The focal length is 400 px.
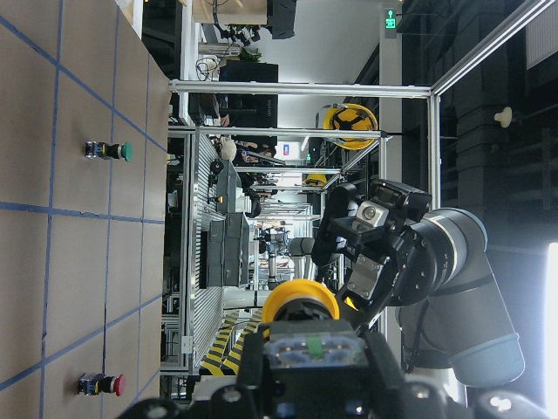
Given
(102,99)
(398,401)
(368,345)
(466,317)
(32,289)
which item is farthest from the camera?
(102,99)

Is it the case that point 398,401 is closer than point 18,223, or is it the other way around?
point 398,401

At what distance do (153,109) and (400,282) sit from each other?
1.07 metres

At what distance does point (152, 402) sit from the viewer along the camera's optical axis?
108 millimetres

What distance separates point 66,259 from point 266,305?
0.63m

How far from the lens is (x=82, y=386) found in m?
0.76

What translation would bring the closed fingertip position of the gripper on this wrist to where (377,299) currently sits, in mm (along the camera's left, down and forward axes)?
(-53, 3, 116)

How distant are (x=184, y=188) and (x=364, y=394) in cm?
185.2

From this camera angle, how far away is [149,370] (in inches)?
47.60

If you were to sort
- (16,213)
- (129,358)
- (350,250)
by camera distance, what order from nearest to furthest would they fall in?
(350,250)
(16,213)
(129,358)

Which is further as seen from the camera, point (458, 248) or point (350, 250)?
point (458, 248)

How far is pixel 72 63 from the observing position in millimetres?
711

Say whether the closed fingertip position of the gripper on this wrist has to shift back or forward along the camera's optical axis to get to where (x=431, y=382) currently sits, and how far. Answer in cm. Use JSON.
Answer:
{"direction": "back", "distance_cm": 4.7}

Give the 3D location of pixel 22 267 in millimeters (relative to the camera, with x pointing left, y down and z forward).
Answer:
(371, 81, 576)

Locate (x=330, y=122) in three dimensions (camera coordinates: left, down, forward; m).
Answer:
(-0.250, -0.448, 2.048)

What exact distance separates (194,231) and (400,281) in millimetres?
1711

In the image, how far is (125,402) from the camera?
1.01 metres

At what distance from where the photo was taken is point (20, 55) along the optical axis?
1.842ft

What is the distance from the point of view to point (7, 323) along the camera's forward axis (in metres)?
0.55

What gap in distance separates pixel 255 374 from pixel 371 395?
0.114ft

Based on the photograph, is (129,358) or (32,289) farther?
(129,358)

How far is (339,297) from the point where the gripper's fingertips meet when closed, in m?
0.13

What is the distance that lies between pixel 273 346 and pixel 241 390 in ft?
0.11

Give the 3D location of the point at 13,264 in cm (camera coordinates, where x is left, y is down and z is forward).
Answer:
(37.0, 7.4, 55.6)

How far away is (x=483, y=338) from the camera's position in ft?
1.30

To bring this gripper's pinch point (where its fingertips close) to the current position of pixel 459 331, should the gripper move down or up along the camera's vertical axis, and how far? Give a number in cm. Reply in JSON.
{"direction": "down", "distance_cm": 6.3}

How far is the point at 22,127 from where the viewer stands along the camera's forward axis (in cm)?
57.0
